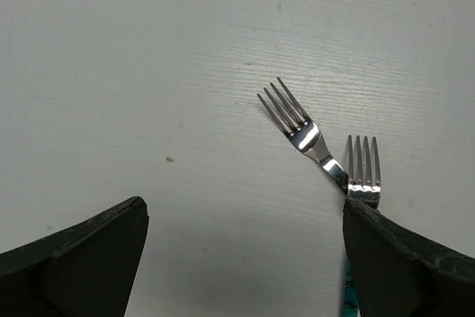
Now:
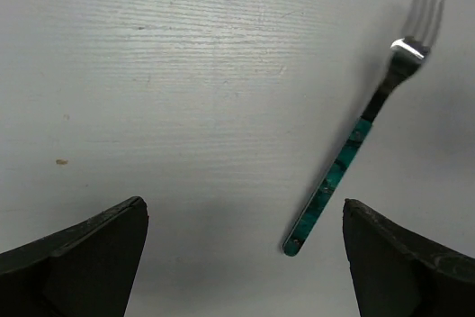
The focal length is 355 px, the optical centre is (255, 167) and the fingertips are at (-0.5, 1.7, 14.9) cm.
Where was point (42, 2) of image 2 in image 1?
[183, 40]
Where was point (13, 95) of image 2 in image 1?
[148, 104]
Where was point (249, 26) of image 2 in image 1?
[338, 69]
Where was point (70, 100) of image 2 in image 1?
[186, 113]
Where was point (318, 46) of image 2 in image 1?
[399, 91]
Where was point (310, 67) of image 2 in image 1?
[390, 110]
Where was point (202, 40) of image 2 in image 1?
[296, 78]
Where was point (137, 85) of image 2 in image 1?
[237, 107]
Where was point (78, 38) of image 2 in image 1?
[202, 67]
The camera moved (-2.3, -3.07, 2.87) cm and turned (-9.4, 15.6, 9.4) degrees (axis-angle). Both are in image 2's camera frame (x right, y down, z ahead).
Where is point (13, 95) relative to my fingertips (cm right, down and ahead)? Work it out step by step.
Same point in image 1: (148, 104)
Lens distortion: small
Without the rotation = (148, 104) rotated by (9.4, -15.6, -9.4) degrees = (6, 59)
Disparity in y = 59 - 95 = -36 px
Pixels from centre = 59 - 167 = -108 px
Depth = (focal length * move down - pixels from centre * move ahead) / disparity = (355 * (-3.07) - (-108) * 2.87) / (-36) = (-1089.85 - (-309.96)) / (-36) = -779.89 / (-36) = 21.7 cm
Right of the camera ≈ -15.0 cm
Down from the camera ≈ -4.4 cm
Offset = (right, down, depth) - fingertips = (-15.0, -4.4, 21.7) - (-0.5, 1.7, 14.9) = (-14.5, -6.1, 6.8) cm
Would the fingertips close on that exact spot? no
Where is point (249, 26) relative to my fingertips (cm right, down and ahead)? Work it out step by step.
Same point in image 1: (338, 69)
Lens distortion: small
Without the rotation = (338, 69) rotated by (9.4, -15.6, -9.4) degrees = (219, 0)
Disparity in x = 219 - 249 = -30 px
Pixels from centre = 219 - 255 = -36 px
Depth = (focal length * move right - pixels from centre * move ahead) / disparity = (355 * (-2.3) - (-36) * 2.87) / (-30) = (-816.5 - (-103.32)) / (-30) = -713.18 / (-30) = 23.8 cm
Right of the camera = (x - centre x) * depth / focal length = (249 - 255) * 23.8 / 355 = -0.4 cm
Down from the camera = (y - centre y) * depth / focal length = (26 - 167) * 23.8 / 355 = -9.5 cm
Offset = (right, down, depth) - fingertips = (-0.4, -9.5, 23.8) - (-0.5, 1.7, 14.9) = (0.1, -11.2, 8.9) cm
Would the fingertips close on that exact spot? no
